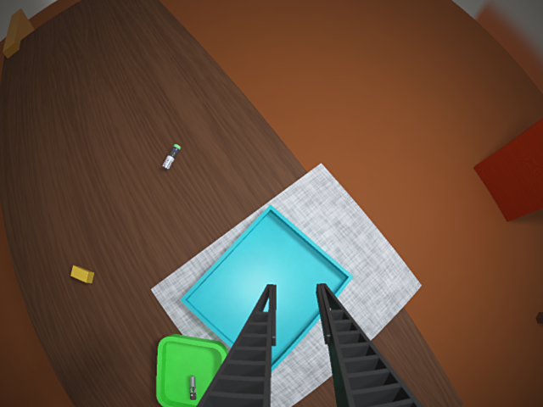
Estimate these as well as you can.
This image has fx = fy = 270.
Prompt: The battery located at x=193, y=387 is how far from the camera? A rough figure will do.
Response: 35 cm.

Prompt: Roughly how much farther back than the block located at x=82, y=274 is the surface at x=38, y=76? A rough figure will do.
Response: by 16 cm

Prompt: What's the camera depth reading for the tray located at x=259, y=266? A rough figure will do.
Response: I'd say 43 cm.

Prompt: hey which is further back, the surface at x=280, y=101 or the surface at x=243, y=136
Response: The surface at x=280, y=101, I'd say.

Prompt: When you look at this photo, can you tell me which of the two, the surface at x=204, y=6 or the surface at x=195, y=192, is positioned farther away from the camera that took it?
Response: I'd go with the surface at x=204, y=6.

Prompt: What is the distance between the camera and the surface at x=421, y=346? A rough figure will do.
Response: Looks like 40 cm.

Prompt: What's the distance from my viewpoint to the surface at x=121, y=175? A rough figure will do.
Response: Depth: 46 cm.

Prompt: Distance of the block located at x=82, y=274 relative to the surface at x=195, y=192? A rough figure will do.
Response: Estimated: 26 cm.

